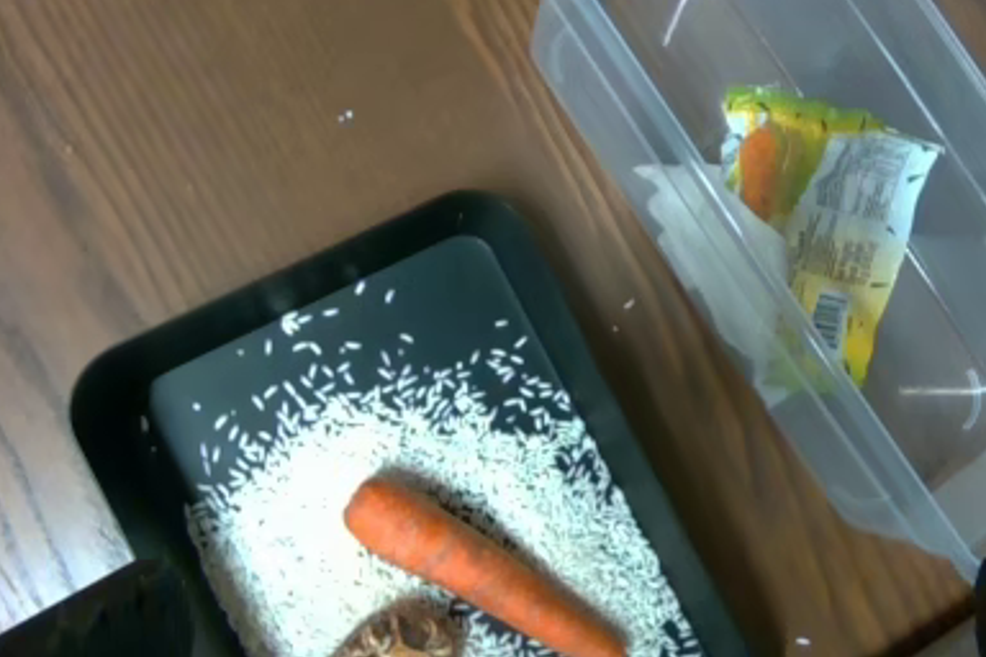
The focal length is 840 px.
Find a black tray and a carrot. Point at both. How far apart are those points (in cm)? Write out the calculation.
Black tray: at (150, 468), depth ≈ 33.7 cm
Carrot: at (401, 524), depth ≈ 33.2 cm
Offset across the image ≈ 10.6 cm
Depth offset = 33.7 − 33.2 = 0.5 cm
Distance = √(offset across the image² + depth offset²) = √(10.6² + 0.5²) = 10.6 cm
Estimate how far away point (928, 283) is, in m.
0.430
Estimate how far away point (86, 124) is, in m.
0.359
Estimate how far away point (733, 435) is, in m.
0.400
